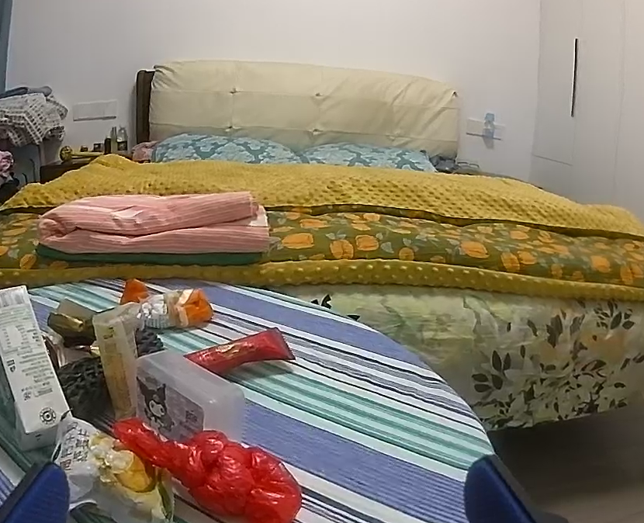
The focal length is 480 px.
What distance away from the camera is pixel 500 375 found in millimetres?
778

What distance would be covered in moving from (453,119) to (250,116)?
114.1 cm

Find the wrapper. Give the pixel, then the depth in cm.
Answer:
(117, 479), 23.8 cm

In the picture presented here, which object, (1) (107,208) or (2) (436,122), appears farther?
(2) (436,122)

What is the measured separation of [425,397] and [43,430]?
0.331 m

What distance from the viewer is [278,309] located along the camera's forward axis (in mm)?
598

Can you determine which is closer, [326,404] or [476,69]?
[326,404]

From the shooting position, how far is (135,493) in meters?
0.241

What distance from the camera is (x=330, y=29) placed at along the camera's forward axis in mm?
2518

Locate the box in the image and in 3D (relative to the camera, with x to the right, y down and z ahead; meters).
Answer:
(187, 401), at (-0.090, 0.093, 0.302)

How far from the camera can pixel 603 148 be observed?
7.391ft

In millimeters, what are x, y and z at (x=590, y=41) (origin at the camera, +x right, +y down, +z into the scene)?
(1572, -1322, 2245)

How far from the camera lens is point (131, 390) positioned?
0.343 m

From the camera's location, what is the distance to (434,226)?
1.067 m

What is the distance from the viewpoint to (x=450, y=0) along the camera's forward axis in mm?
2553

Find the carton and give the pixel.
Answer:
(24,366)

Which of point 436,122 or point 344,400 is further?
point 436,122

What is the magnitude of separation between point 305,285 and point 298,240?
7.0 centimetres

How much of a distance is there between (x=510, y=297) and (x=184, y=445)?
0.658 meters

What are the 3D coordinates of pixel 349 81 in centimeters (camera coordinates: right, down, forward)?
(16.7, -97.9, 246.3)

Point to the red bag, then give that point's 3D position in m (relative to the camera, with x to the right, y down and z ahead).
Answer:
[226, 479], at (-0.056, 0.129, 0.260)
